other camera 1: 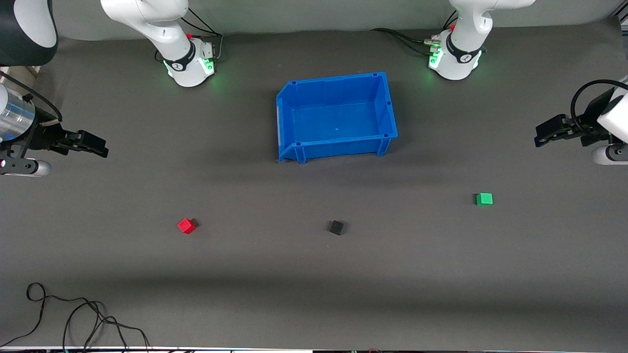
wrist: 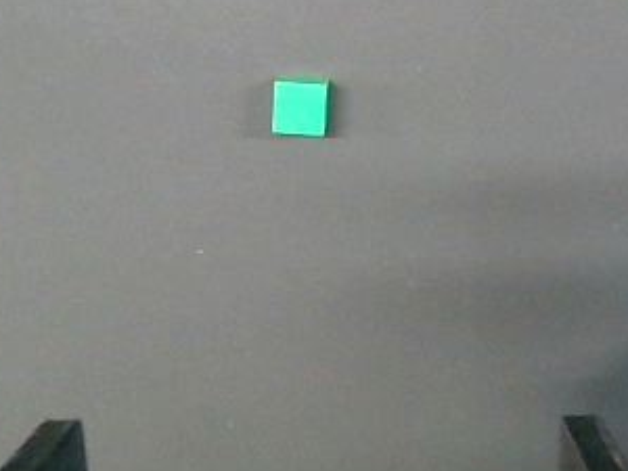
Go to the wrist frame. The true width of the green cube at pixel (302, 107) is 3.7 cm.
